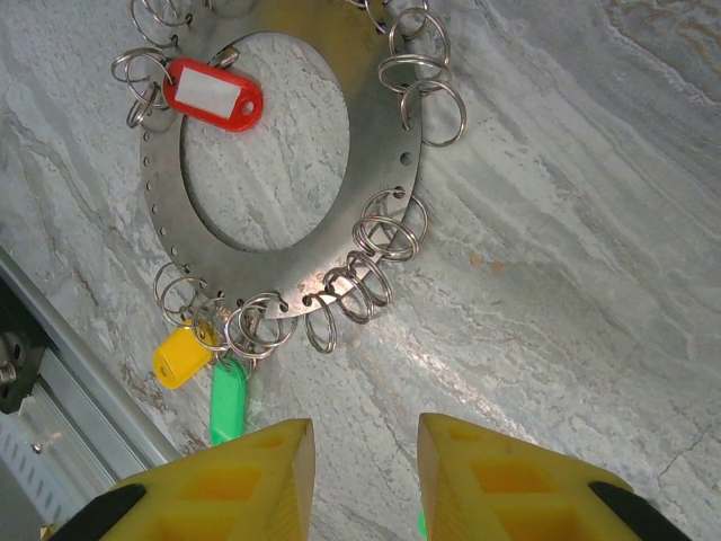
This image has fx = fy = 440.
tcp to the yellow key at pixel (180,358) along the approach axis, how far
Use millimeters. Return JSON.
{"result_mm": 100}

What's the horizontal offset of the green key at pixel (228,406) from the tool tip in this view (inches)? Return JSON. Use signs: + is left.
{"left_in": 2.4}

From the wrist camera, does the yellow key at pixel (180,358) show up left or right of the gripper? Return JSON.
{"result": "left"}

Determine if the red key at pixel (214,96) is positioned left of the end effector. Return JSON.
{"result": true}

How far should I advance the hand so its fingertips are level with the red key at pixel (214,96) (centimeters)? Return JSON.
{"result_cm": 12.5}

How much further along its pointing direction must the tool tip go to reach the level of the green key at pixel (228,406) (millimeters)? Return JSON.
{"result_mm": 83}

